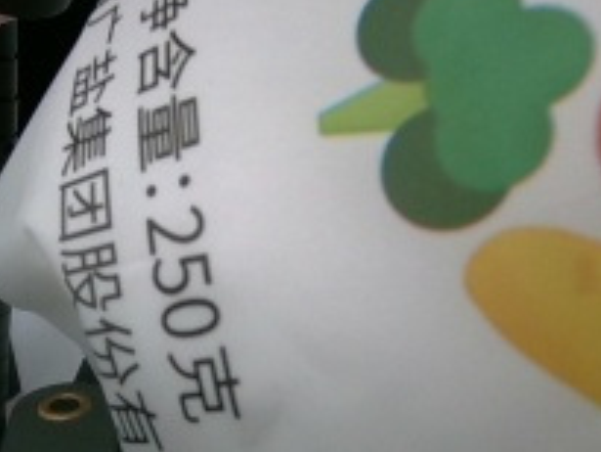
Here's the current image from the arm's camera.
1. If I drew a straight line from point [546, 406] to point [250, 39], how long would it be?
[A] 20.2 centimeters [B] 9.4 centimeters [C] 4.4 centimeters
[C]
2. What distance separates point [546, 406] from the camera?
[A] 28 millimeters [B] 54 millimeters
[B]
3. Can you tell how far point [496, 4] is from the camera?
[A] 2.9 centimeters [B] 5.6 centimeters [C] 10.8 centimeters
[B]
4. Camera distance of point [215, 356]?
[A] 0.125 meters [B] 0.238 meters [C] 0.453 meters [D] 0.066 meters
[D]
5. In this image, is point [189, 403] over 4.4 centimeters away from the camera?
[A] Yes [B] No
[A]
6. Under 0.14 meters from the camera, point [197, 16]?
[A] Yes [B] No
[A]
